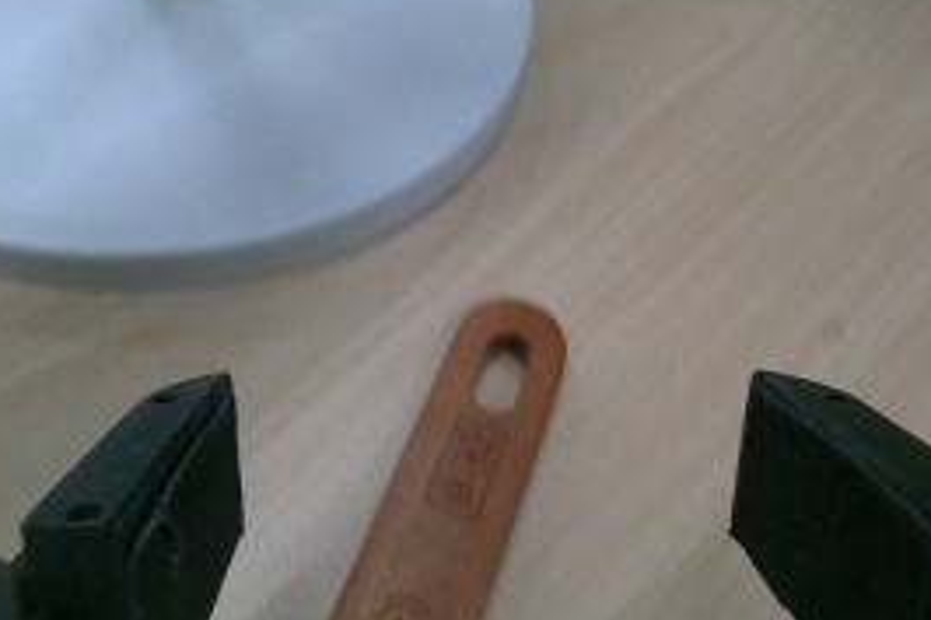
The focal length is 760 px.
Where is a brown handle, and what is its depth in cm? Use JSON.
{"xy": [407, 611], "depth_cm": 13.1}
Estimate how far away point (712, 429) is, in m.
0.165
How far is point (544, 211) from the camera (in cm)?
19.1
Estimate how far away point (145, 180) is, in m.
0.169
